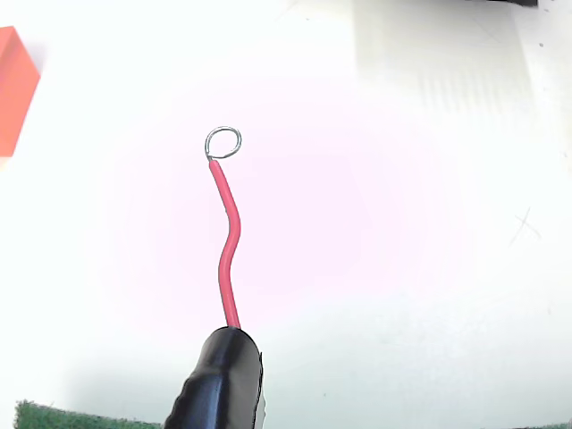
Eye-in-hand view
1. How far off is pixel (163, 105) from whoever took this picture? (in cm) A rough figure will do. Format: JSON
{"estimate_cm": 28}
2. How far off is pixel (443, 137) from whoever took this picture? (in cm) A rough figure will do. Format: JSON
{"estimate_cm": 27}
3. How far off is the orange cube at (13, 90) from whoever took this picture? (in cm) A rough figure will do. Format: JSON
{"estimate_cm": 26}
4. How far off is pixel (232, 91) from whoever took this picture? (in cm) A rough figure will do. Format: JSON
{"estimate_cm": 28}
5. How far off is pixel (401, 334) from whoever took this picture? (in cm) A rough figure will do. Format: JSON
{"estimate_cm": 23}
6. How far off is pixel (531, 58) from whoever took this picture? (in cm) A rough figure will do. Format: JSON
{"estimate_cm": 29}
